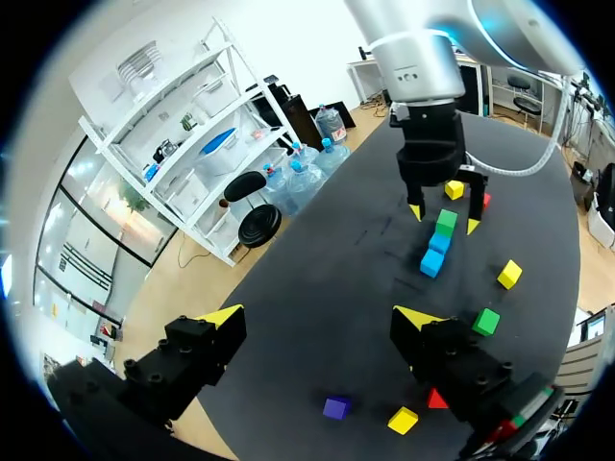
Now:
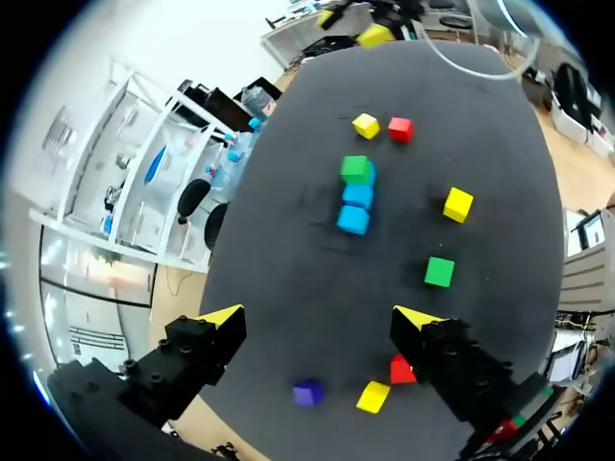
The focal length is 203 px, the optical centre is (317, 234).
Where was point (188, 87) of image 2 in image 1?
[273, 84]
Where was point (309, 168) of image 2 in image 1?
[397, 206]
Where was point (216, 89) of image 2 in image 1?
[298, 97]
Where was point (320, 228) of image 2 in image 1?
[397, 260]
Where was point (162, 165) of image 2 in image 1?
[226, 144]
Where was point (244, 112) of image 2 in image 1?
[315, 129]
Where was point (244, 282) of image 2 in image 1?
[300, 286]
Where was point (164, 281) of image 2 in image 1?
[176, 250]
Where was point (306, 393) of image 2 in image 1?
[340, 406]
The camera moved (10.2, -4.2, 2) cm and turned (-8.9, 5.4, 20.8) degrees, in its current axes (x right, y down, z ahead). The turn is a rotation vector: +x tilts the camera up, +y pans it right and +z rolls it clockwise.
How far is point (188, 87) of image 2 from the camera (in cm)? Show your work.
Match in image 1: (273, 84)
Lens distortion: too large to triangulate
Estimated depth ≈ 119.8 cm
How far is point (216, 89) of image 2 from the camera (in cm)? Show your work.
Match in image 1: (298, 97)
Lens distortion: too large to triangulate
Estimated depth ≈ 126.7 cm
